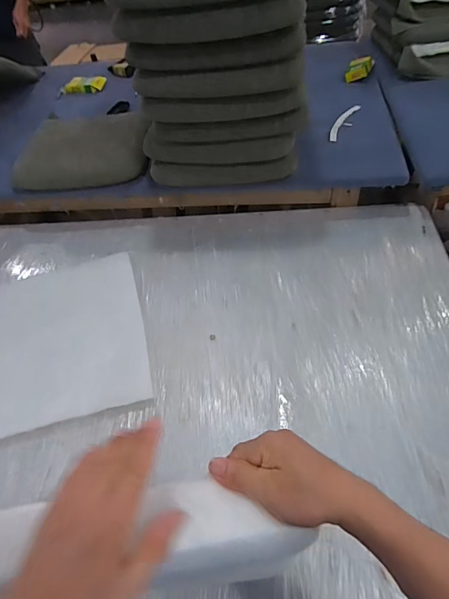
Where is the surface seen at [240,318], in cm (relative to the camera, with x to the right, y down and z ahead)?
(4.2, 5.1, 103.4)

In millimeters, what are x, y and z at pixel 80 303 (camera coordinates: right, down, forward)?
(-414, 12, 1110)

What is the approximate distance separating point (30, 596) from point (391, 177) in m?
1.237

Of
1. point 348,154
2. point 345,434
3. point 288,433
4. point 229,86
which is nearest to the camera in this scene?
point 288,433

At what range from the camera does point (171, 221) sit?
1.313 metres

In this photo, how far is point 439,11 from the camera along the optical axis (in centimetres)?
133.3

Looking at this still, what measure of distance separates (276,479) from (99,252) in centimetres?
104.5

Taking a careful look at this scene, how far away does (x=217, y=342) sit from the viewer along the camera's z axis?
99.7cm

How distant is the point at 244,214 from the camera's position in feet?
4.255

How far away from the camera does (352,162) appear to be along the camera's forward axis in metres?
1.234

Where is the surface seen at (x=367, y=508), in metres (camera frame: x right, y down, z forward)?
(0.126, 0.184, 0.340)

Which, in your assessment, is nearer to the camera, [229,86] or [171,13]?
[171,13]

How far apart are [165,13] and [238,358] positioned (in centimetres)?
78.8

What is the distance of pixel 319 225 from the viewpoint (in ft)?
3.918

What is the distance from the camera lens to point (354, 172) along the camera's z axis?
1.206 m

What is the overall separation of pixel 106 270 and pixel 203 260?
0.301 m

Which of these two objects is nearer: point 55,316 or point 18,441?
point 18,441

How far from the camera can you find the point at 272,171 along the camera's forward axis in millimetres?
1134

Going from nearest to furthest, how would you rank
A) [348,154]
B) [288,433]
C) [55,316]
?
[288,433]
[55,316]
[348,154]

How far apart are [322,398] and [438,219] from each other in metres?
0.754

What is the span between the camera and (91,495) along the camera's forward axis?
296mm

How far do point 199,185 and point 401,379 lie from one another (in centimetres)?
78.5

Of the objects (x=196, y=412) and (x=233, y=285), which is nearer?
(x=196, y=412)
